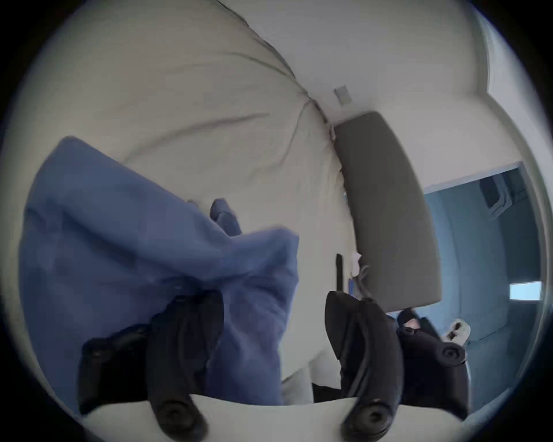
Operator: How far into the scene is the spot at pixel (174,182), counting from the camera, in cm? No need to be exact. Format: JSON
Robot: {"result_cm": 14}
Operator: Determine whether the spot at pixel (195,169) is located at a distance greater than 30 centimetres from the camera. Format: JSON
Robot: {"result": false}
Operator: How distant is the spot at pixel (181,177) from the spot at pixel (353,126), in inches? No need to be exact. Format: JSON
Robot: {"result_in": 58}
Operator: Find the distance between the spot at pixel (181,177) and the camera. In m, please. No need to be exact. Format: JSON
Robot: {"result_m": 0.14}
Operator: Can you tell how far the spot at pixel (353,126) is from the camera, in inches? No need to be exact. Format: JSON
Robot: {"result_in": 45}
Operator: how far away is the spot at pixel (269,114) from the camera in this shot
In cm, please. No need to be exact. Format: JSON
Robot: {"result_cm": 34}
